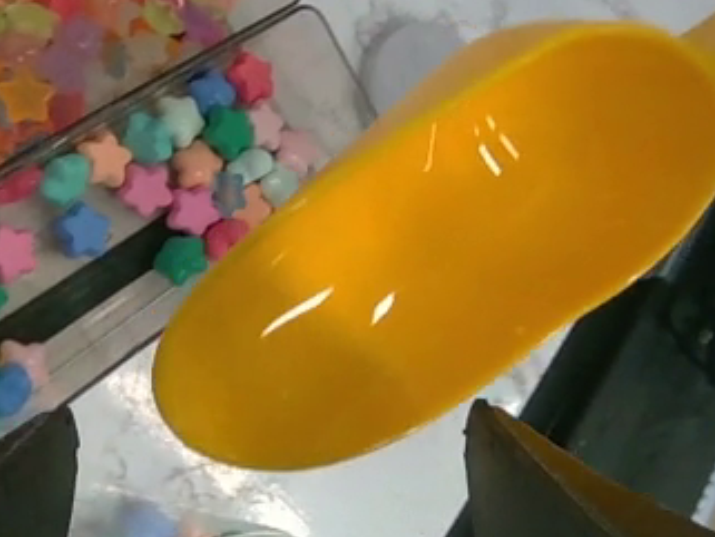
Operator: Estimate the distance between the camera and the point at [268, 246].
Robot: 152 millimetres.
Operator: Of the two, the point at [181, 393] and the point at [23, 362], which is closest to the camera?
Robot: The point at [181, 393].
Operator: what is distance of the point at [14, 72] to the camera
Robot: 336 millimetres.
Operator: How far away from the viewer does the point at [103, 469] sit?
Robot: 358 millimetres.
Operator: Pick the farther one: the point at [310, 366] or the point at [214, 101].
Robot: The point at [214, 101].
Operator: Say how far the point at [268, 246] is from the point at [214, 101].
Robot: 258 millimetres.
